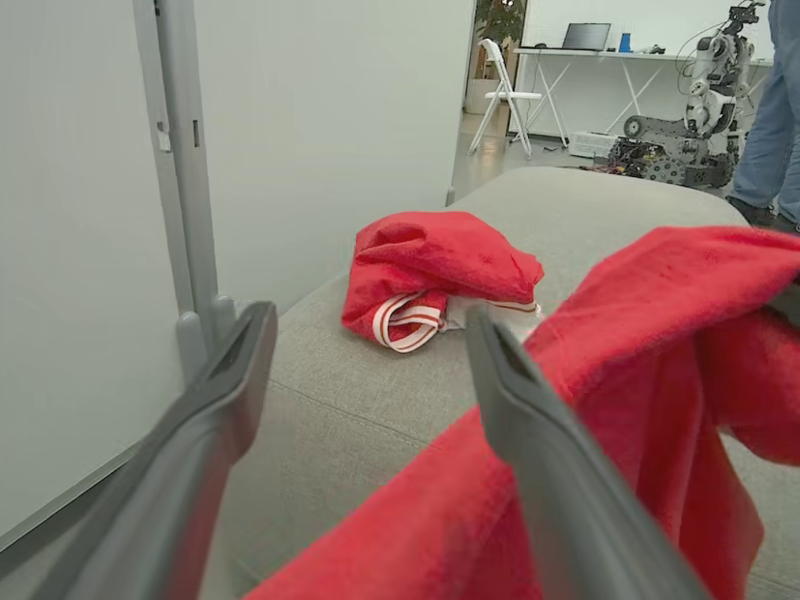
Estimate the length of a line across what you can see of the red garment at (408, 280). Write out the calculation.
Actual size ≈ 14.7 cm
Opposite edges: (346, 300), (513, 247)
Apparent size = √((513 - 346)² + (300 - 247)²) = 175 px
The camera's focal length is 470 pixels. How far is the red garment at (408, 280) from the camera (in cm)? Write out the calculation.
Distance = focal length × actual size / apparent size = 470 × 14.7 / 175 = 39.5 cm
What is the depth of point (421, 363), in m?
0.390
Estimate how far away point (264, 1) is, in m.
0.651
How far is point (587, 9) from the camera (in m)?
3.461
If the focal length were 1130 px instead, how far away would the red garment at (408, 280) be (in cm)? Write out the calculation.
Distance = focal length × actual size / apparent size = 1130 × 14.7 / 175 = 94.9 cm
